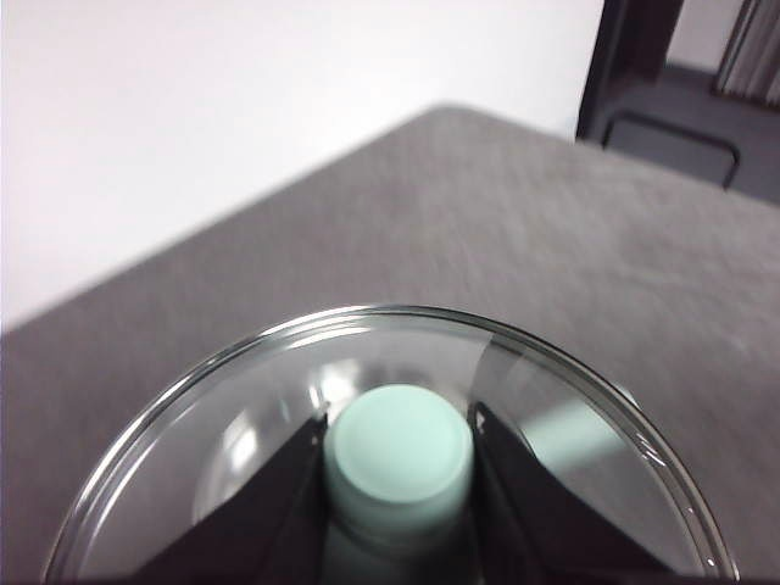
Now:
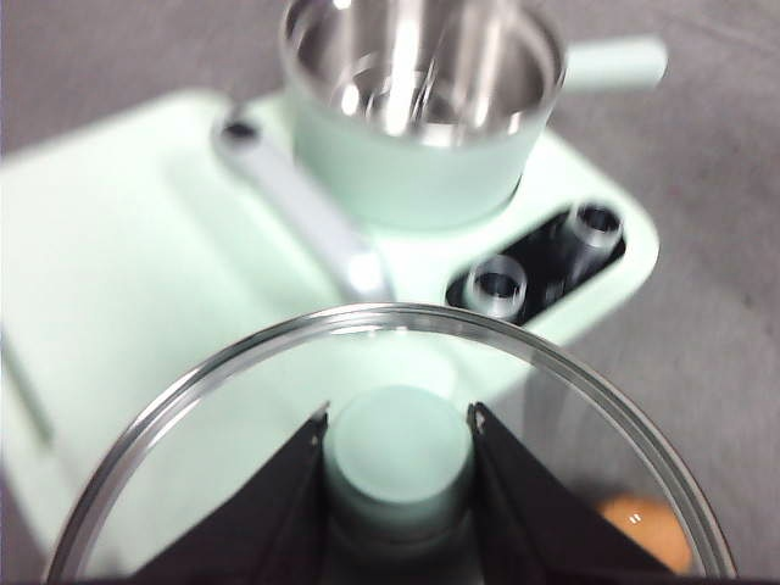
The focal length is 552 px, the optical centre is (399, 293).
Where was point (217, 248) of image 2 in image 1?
out of view
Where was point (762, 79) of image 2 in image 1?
[703, 327]
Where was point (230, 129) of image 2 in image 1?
out of view
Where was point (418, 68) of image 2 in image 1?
hidden
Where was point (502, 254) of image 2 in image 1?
out of view
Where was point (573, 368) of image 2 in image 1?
moved
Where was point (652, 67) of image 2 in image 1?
hidden
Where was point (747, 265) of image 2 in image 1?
out of view
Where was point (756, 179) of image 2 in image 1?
[750, 461]
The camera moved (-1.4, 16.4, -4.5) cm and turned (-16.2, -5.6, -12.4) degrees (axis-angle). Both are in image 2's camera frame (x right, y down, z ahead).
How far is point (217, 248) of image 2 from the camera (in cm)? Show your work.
Same point in image 1: out of view, so can't triangulate
Estimated depth: about 28.5 cm
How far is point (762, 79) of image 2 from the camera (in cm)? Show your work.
Same point in image 1: (703, 327)
Lens distortion: small
With the camera's turn undone = (703, 327) rotated by (16.2, 5.6, 12.4) degrees = (781, 243)
Parallax in y = 243 - 79 = 164 px
Pixels from centre = 243 - 293 = -50 px
Depth = (focal length * move down - pixels from centre * move ahead) / parallax = (552 * 16.4 - (-50) * (-4.5)) / 164 = (9052.8 - 225) / 164 = 8827.8 / 164 = 53.8 cm
